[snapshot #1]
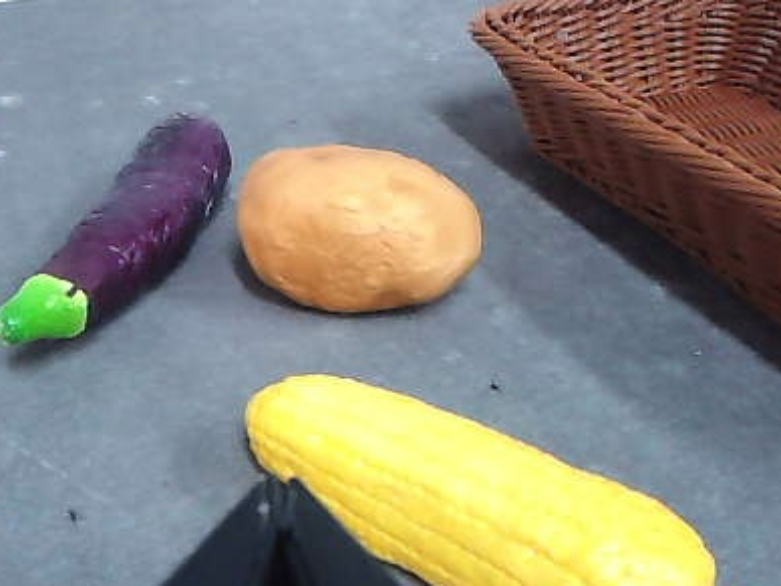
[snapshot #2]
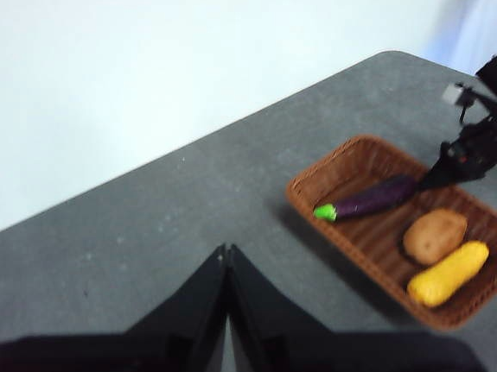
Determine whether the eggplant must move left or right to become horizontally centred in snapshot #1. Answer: right
